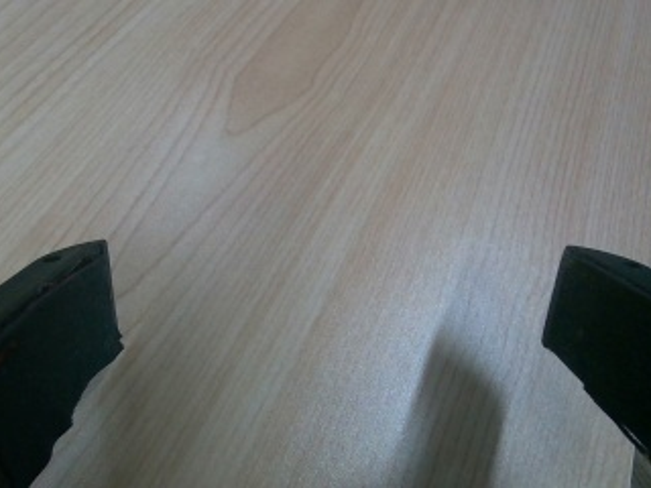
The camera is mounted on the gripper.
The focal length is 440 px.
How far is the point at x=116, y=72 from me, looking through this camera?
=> Along the camera's viewing axis, the point at x=116, y=72 is 13.6 cm out.
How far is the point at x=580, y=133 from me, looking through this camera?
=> Along the camera's viewing axis, the point at x=580, y=133 is 15.4 cm out.
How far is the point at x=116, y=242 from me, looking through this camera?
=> Along the camera's viewing axis, the point at x=116, y=242 is 11.0 cm out.
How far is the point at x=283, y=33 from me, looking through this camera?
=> Along the camera's viewing axis, the point at x=283, y=33 is 15.5 cm out.
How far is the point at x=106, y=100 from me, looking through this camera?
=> Along the camera's viewing axis, the point at x=106, y=100 is 13.0 cm out.
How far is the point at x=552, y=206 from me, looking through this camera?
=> Along the camera's viewing axis, the point at x=552, y=206 is 13.8 cm out.
